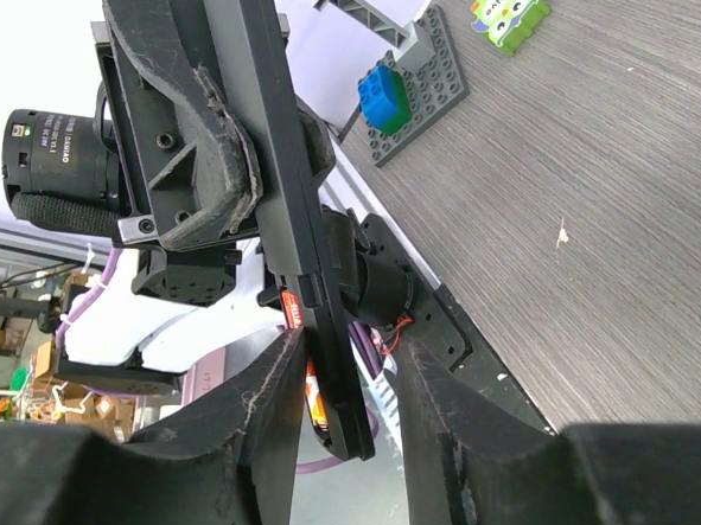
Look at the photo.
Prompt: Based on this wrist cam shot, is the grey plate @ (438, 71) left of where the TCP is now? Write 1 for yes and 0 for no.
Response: 0

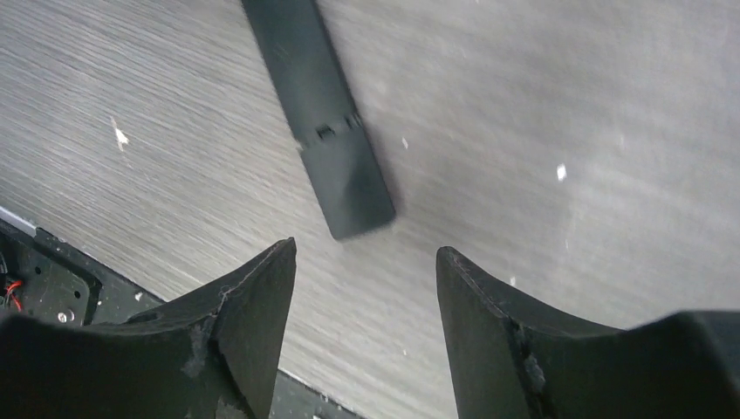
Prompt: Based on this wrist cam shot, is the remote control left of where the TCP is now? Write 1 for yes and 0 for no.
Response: 1

